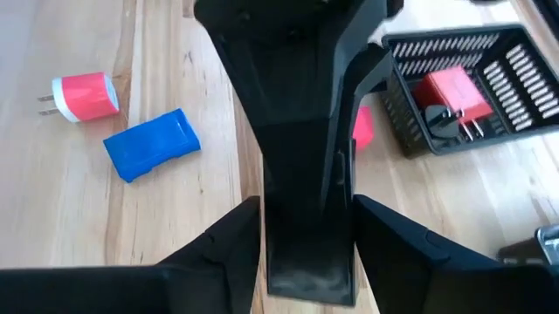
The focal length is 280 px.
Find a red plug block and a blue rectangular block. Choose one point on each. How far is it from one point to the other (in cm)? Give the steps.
Red plug block: at (454, 92), depth ≈ 26.0 cm
Blue rectangular block: at (154, 143), depth ≈ 21.5 cm
Difference across the image ≈ 26.2 cm
Depth difference = 26.0 - 21.5 = 4.5 cm
Distance = √(difference across the image² + depth difference²) = √(26.2² + 4.5²) = 26.6 cm
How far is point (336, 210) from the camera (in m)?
0.094
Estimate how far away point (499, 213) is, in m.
0.255
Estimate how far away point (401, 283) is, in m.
0.071
